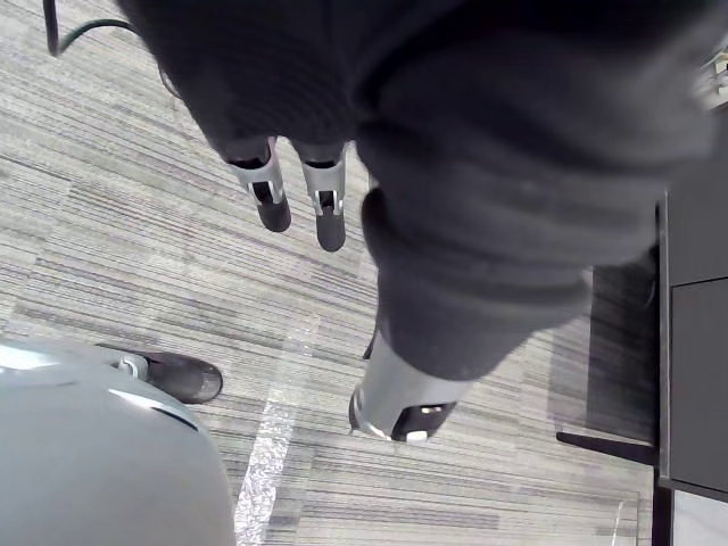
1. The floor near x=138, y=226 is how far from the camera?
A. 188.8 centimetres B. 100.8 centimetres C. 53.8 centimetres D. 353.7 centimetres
C.
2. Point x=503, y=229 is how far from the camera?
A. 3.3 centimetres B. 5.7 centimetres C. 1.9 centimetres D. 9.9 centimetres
B.
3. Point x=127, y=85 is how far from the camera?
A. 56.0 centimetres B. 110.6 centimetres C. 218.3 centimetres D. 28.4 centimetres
A.
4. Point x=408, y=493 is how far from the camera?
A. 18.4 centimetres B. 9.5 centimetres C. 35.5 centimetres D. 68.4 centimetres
D.
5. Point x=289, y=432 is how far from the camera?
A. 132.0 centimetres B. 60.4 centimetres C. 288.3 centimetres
B.
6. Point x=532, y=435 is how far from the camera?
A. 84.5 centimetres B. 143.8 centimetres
A.
